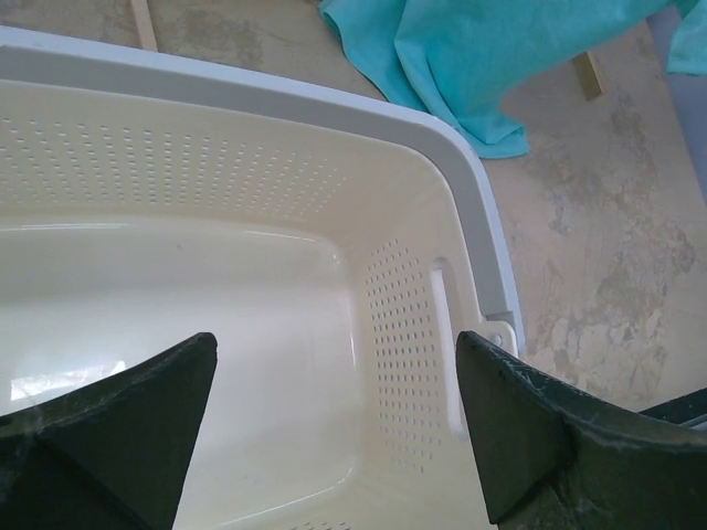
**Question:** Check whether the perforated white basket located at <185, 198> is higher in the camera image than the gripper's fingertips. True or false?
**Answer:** True.

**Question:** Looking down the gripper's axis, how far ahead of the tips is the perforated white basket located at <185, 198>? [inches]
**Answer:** The perforated white basket located at <185, 198> is 6.7 in ahead.

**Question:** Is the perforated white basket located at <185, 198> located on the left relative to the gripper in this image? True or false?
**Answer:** true

